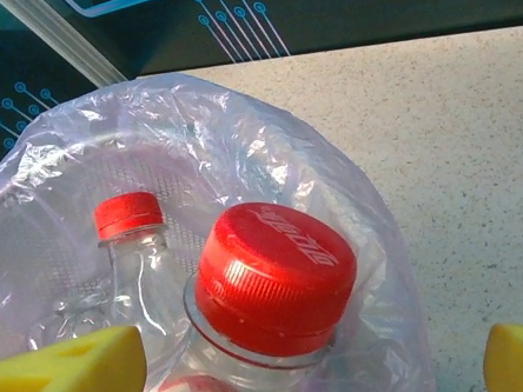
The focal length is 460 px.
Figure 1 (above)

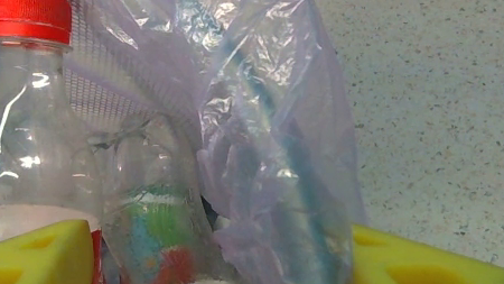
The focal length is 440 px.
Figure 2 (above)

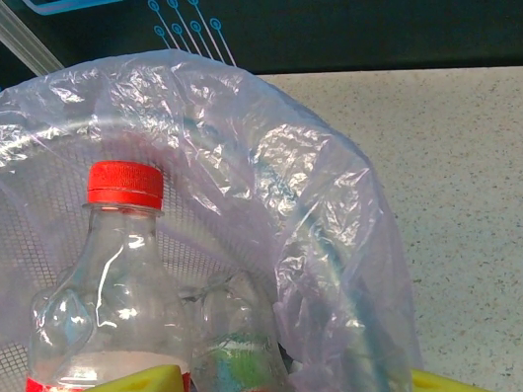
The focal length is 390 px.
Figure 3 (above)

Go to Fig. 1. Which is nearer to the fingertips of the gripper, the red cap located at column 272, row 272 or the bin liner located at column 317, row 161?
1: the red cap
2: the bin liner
1: the red cap
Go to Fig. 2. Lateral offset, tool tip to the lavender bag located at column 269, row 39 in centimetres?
1.3 centimetres right.
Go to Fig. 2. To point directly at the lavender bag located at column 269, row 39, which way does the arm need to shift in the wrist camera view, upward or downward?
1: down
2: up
2: up
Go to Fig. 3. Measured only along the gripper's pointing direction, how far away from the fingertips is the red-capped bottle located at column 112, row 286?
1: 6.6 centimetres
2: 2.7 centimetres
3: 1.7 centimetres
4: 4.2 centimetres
1: 6.6 centimetres
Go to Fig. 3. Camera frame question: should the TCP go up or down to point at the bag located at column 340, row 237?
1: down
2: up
2: up
